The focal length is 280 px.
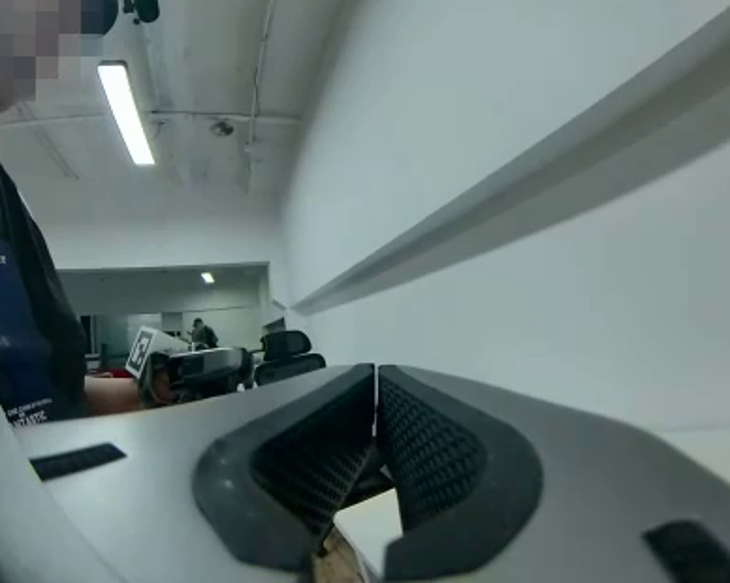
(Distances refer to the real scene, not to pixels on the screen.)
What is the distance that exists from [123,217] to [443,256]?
3930 millimetres

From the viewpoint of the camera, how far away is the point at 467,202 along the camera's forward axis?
2.676ft

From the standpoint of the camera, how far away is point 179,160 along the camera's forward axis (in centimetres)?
271.8

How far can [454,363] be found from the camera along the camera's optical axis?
3.688 feet

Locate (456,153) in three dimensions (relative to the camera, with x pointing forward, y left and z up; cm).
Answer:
(72.3, -26.5, 39.1)

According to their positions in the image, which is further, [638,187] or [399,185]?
[399,185]

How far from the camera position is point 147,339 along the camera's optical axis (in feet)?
1.12

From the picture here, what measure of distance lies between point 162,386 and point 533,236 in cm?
88.5

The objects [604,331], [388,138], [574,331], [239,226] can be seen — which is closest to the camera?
[604,331]

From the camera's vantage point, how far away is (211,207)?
340.3cm

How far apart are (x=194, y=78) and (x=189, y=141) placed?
813mm

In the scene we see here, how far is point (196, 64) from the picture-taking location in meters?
1.69

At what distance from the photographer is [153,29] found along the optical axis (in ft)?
3.80

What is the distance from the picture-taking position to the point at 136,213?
3.00 metres

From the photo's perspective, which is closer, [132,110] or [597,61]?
[597,61]

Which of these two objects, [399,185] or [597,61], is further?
[399,185]

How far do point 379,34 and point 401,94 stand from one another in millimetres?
432

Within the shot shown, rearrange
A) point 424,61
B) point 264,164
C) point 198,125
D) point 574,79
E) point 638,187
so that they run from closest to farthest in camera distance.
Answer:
point 574,79 < point 638,187 < point 424,61 < point 198,125 < point 264,164

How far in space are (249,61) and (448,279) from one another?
2.36 m

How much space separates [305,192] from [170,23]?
172.0 cm

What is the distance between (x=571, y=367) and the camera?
674mm

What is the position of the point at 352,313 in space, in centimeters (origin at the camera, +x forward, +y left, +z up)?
(205.8, 8.7, -15.7)

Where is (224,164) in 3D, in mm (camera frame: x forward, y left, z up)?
(3083, 1775, 1514)
